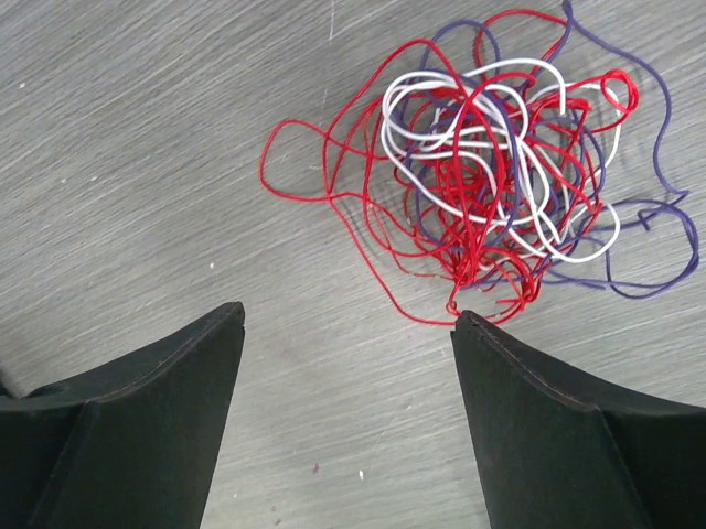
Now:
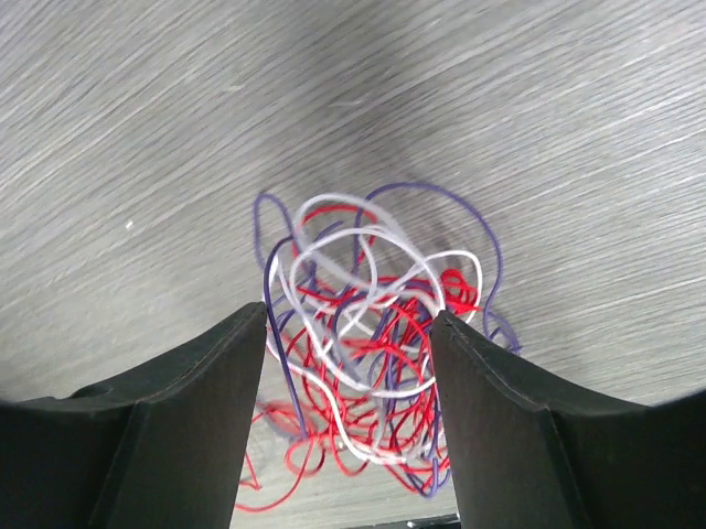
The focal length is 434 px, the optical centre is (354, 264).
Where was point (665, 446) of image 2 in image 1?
on the gripper
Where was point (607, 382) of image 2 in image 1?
hidden
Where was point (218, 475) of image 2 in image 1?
on the gripper
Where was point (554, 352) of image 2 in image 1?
hidden
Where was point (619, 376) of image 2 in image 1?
hidden
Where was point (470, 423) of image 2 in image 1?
on the gripper
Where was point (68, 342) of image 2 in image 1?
hidden
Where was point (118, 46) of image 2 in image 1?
[236, 135]
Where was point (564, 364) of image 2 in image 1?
hidden
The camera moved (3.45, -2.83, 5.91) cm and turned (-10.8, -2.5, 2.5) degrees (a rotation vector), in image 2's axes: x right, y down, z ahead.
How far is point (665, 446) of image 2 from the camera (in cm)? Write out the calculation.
Match in image 1: it moves with the camera, so can't triangulate
Depth by eye ≈ 4.3 cm
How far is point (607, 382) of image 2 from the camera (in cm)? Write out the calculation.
Match in image 1: hidden, so can't triangulate
Depth by eye ≈ 23.1 cm
